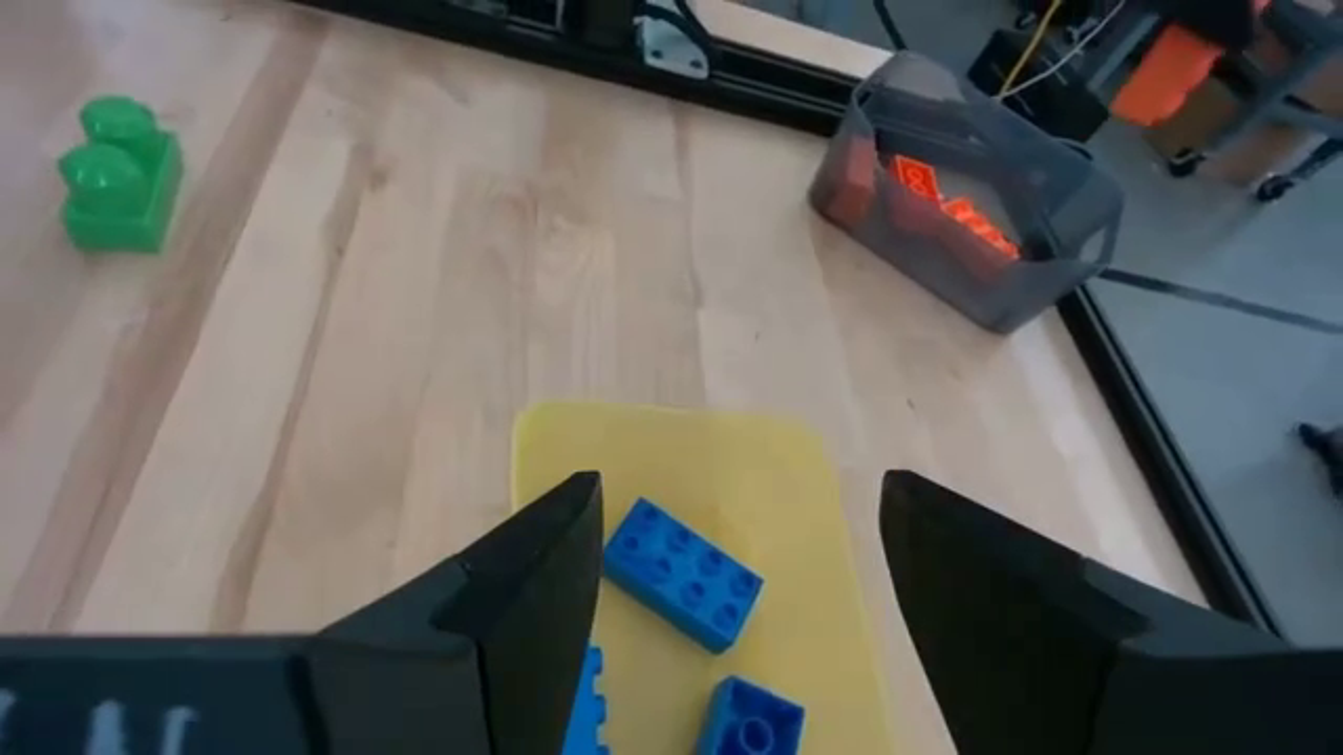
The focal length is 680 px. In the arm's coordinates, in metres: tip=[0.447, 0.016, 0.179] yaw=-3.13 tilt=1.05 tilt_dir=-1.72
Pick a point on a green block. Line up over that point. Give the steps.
Green block: pixel (122, 168)
Spot straight below the gripper: (573, 730)
Offset right in the picture ≈ -0.217 m
Offset up in the picture ≈ 0.191 m
Picture right, in the arm's axes = (cos(yaw), sin(yaw)) = (cos(-3.13), sin(-3.13)) = (-1.000, -0.012)
Picture up, in the arm's axes = (-sin(yaw), cos(yaw)) = (0.012, -1.000)
Move = offset right × picture right + offset up × picture up = -0.217 × (-1.000, -0.012) + 0.191 × (0.012, -1.000) = (0.219, -0.188) m
New position = tip + move = (0.447, 0.016) + (0.219, -0.188) = (0.666, -0.172) m
Distance to move = √(0.219² + (-0.188)²) = 0.289 m
Lined up to begin with (within 0.02 m)? 0.289 ≥ 0.02, so no
